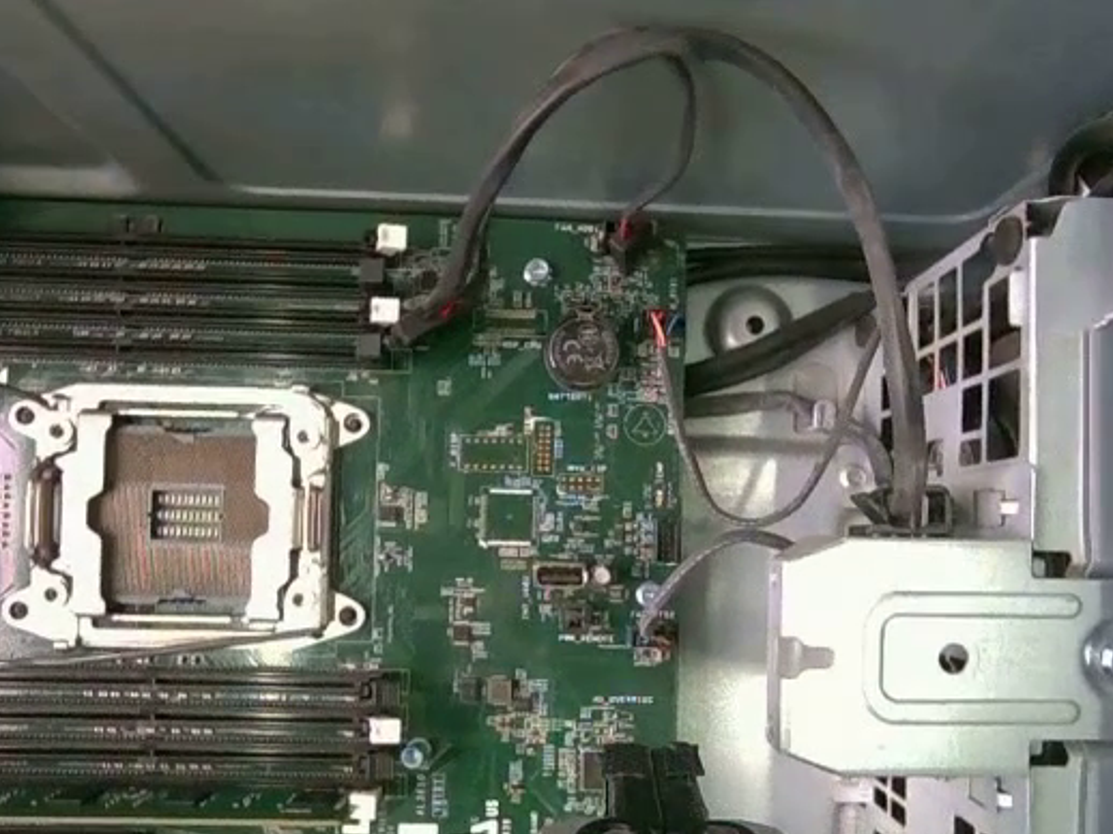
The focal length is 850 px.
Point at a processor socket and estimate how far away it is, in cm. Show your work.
Pixel: (179, 527)
Opposite edges: (29, 513), (332, 523)
Span in pixels = sqrt((332 - 29)^2 + (523 - 513)^2) = 303 px
Physical span: about 8.6 cm
Depth = focal length * physical span / span in pixels = 850 * 8.6 / 303 = 24.1 cm
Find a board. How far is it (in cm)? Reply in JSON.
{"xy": [495, 473], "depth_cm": 25.2}
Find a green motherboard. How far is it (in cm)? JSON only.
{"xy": [125, 796], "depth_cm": 24.1}
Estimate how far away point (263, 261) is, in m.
0.247
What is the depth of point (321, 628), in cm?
24.5
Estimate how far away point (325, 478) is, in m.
0.245
